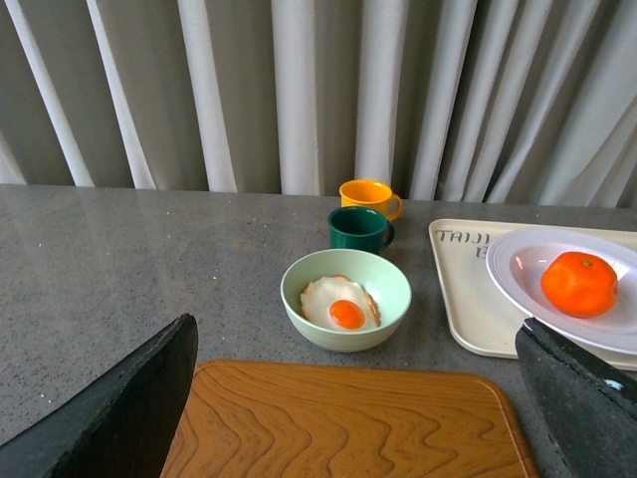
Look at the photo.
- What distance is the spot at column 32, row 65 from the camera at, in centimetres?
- 58.3 centimetres
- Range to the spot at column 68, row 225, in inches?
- 23.7 inches
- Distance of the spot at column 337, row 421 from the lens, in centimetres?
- 31.6 centimetres
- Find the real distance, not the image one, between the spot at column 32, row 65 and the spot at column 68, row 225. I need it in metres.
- 0.241 metres
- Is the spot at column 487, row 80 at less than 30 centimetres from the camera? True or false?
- false
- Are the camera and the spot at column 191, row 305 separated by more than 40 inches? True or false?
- false
